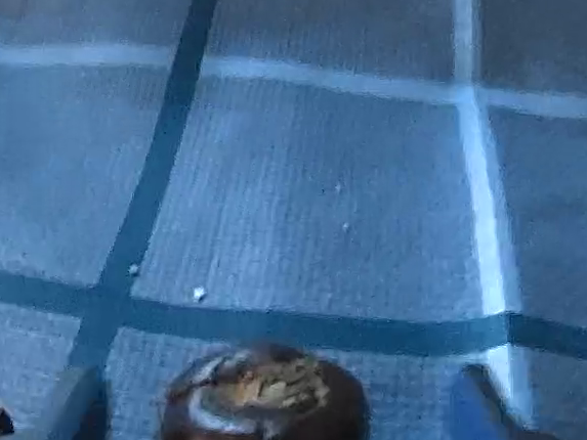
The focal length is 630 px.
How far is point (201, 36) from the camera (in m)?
0.233
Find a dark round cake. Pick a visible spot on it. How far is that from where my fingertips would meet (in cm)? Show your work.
Where the fingertips would meet: at (278, 386), depth: about 12.9 cm
Dark round cake: at (260, 431), depth: about 11.0 cm
Forward = object depth - fingertip depth = 11.0 - 12.9 = -1.9 cm
Right of the fingertips: about -0.3 cm
Down from the fingertips: about 0.3 cm
Distance = sqrt(forward^2 + right^2 + down^2) = sqrt((-1.9)^2 + (-0.3)^2 + 0.3^2) = 1.9 cm
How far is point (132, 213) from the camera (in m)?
0.187
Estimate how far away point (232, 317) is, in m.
0.161
